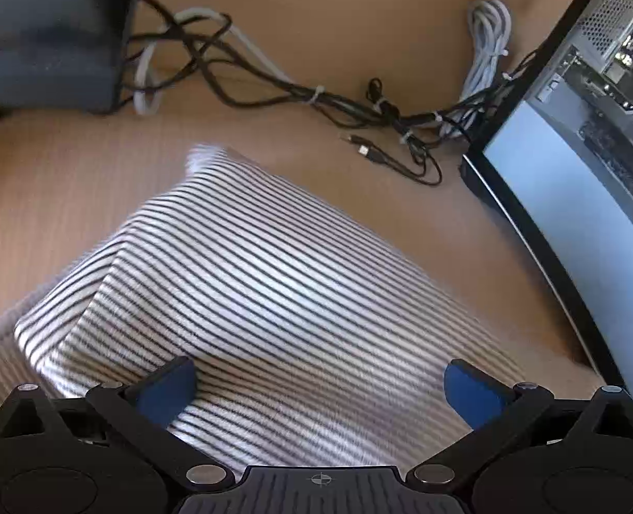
[INFO] camera proximity the spot at column 400, row 111 vs the spot at column 306, row 14: the spot at column 306, row 14
[INFO] lens-to-spot at column 228, row 30 distance: 29.4 cm
[INFO] closest to lens, the spot at column 495, row 52 or the spot at column 565, row 141: the spot at column 565, row 141
